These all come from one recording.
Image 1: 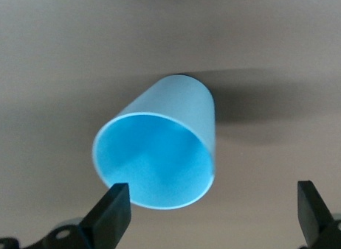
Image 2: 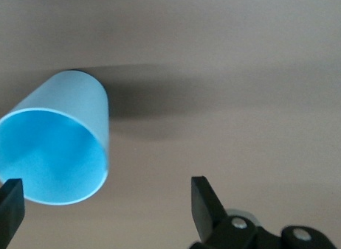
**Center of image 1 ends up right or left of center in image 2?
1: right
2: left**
2

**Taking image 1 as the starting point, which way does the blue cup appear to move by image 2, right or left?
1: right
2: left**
2

